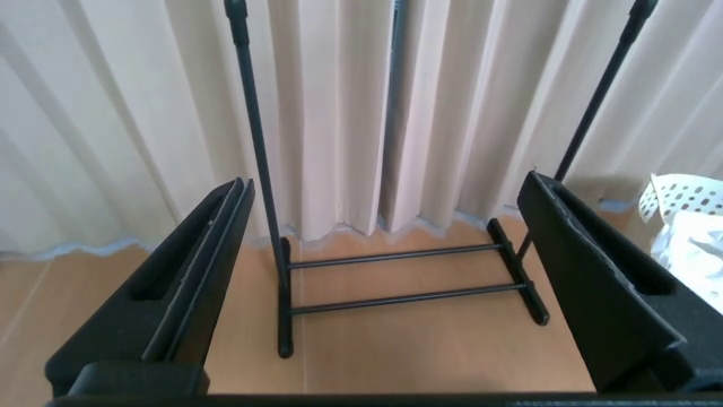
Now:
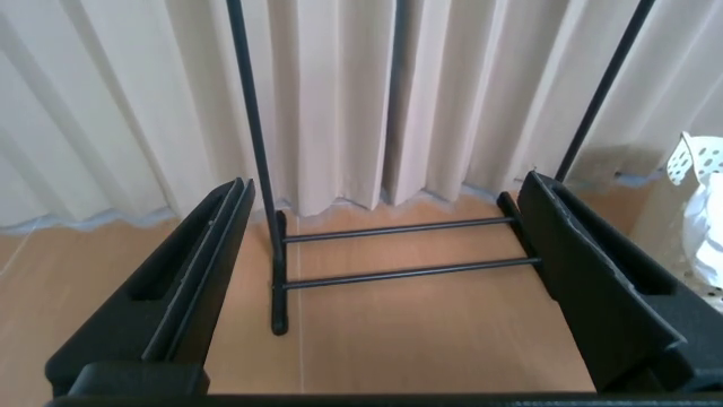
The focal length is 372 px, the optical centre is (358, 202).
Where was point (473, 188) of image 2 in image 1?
[465, 214]
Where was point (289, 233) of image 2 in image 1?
[293, 260]
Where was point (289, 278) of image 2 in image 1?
[294, 304]
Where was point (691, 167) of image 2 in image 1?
[657, 209]
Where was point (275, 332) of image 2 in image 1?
[281, 356]
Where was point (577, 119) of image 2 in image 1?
[561, 154]
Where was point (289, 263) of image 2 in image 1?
[293, 290]
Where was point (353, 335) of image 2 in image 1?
[353, 359]
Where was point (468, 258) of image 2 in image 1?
[459, 284]
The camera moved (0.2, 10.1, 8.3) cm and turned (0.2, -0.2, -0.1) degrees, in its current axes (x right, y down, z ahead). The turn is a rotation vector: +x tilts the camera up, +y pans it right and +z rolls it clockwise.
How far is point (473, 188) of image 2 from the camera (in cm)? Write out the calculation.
Same point in image 1: (465, 214)
Lens distortion: small
Corrected for the turn = (465, 214) rotated by (-0.2, 0.2, 0.1) degrees = (466, 216)
Disparity in y = 216 - 188 = 28 px
Pixels from centre = 216 - 202 = 14 px
Depth = (focal length * move down - pixels from centre * move ahead) / disparity = (372 * 10.1 - 14 * 8.3) / 28 = (3757.2 - 116.2) / 28 = 3641 / 28 = 130.0 cm
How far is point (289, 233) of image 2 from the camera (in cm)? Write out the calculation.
Same point in image 1: (293, 260)
Lens distortion: small
Corrected for the turn = (293, 260) rotated by (-0.2, 0.2, 0.1) degrees = (294, 261)
Disparity in y = 261 - 233 = 28 px
Pixels from centre = 261 - 202 = 59 px
Depth = (focal length * move down - pixels from centre * move ahead) / disparity = (372 * 10.1 - 59 * 8.3) / 28 = (3757.2 - 489.7) / 28 = 3267.5 / 28 = 116.7 cm
